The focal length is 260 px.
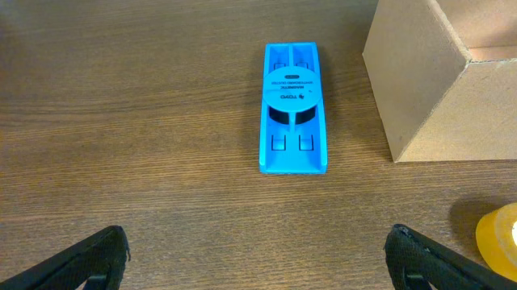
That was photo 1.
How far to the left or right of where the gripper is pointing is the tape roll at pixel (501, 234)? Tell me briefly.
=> Around 14.8 cm right.
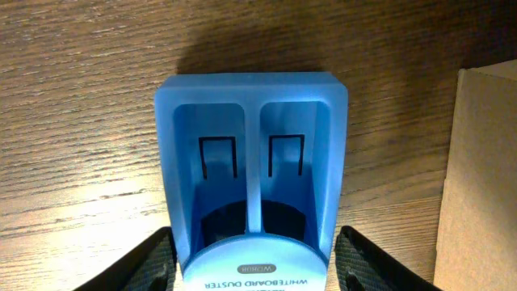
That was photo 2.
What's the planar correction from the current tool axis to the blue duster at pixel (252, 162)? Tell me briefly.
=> Move the gripper 0.1 cm left and 3.6 cm up.
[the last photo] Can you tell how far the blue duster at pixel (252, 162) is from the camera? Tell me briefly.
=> 7.3 cm or so.
